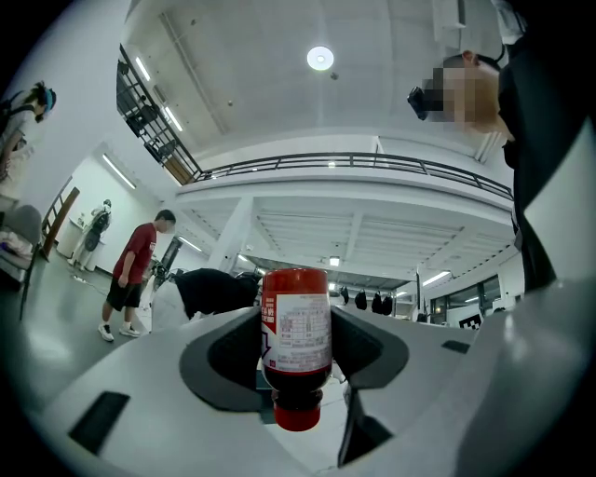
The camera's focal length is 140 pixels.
Which of the point at <405, 205> and the point at <317, 122> is at the greater distance from the camera?
Answer:
The point at <317, 122> is further.
depth from camera for the point at <347, 215>
[m]
Answer:
Roughly 2.09 m from the viewpoint.
Which object lies further away from the lens, the point at <278, 183> or the point at <235, 121>?
Answer:
It's the point at <235, 121>.
Estimate the distance between the camera and the point at <268, 238>. [m]
Answer:
Maybe 3.46 m.
What's the depth of the point at <279, 230> in this frame, in m?
Answer:
3.08 m from the camera.
Say how far the point at <347, 215> is from the point at <317, 122>. [m]
Answer:
Just about 2.51 m.
